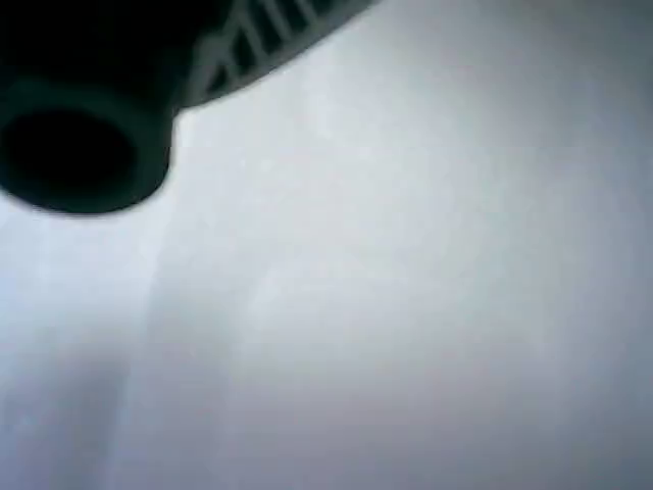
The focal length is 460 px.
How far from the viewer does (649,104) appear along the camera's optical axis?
17.4 cm

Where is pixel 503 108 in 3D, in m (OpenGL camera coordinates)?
(0.068, 0.048, -0.174)

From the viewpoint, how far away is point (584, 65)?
16.9cm

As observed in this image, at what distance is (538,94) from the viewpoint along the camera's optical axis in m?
0.172

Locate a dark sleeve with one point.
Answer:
(77, 154)

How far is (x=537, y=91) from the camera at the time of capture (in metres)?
0.172

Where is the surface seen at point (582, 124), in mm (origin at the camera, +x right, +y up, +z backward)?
(99, 43, -176)

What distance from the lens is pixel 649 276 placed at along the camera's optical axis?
0.654 feet

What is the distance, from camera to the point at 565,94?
17.2 centimetres

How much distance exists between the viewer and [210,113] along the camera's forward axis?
172mm

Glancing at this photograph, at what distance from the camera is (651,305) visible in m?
0.204
